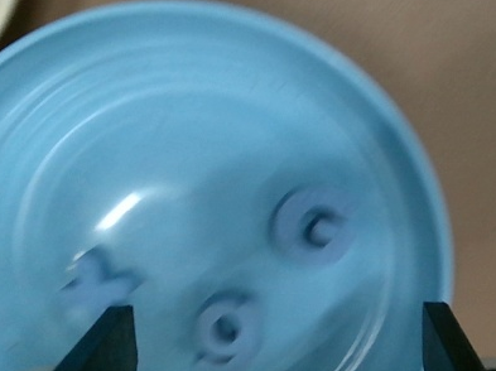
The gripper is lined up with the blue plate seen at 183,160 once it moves 3.9 cm to the left and 4.6 cm up.
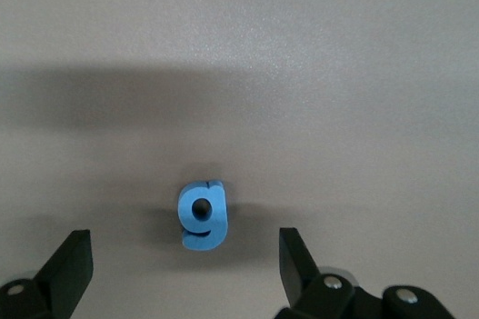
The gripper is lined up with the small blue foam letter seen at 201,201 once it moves 0.7 cm to the right and 1.3 cm up.
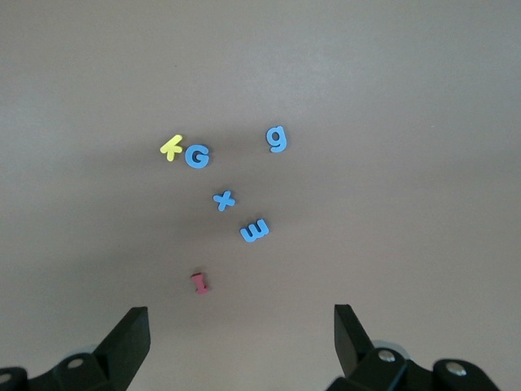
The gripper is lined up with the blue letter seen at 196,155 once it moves 7.5 cm to the left and 8.5 cm up.
